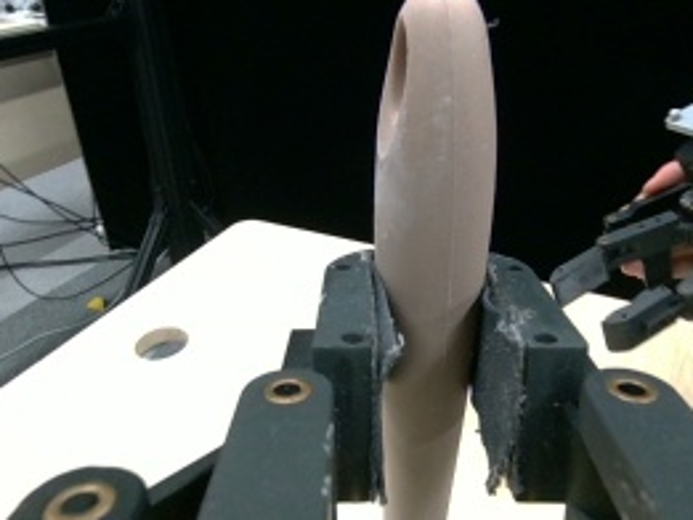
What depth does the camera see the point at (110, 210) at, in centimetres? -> 158.3 centimetres.
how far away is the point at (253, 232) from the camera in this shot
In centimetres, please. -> 73.3 centimetres.
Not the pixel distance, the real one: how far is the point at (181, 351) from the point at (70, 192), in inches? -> 75.2 inches.
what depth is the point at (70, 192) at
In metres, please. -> 2.197 metres.
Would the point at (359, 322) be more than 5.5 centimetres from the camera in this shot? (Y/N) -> Y.
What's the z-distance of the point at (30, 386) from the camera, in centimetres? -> 50.7 centimetres.
